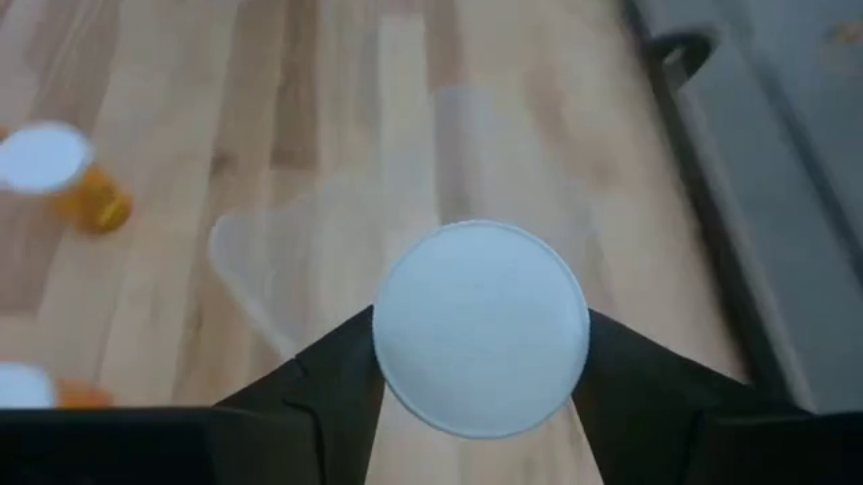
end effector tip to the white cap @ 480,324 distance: 20 mm
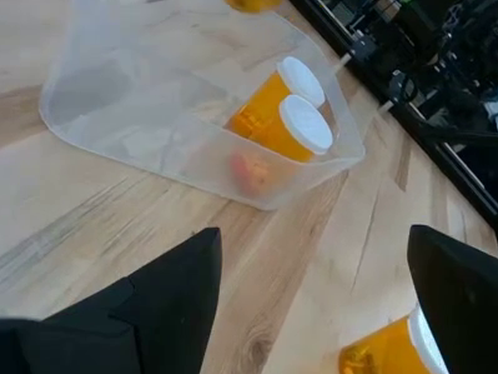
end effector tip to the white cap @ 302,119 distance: 171 mm
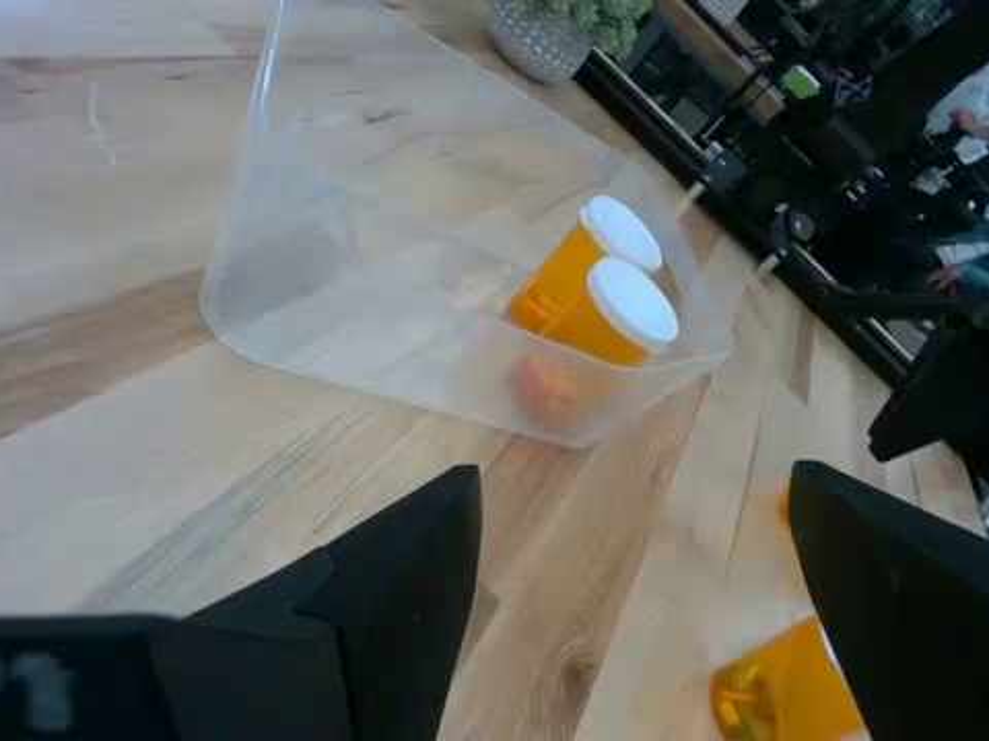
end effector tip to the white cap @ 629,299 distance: 171 mm
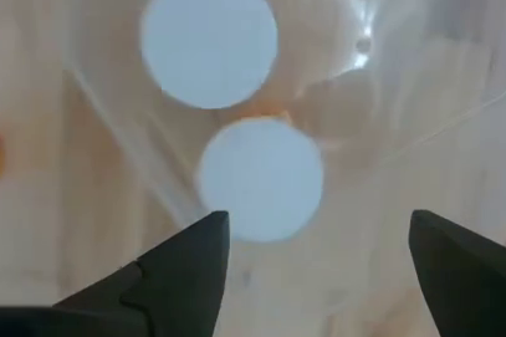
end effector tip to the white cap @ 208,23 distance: 75 mm
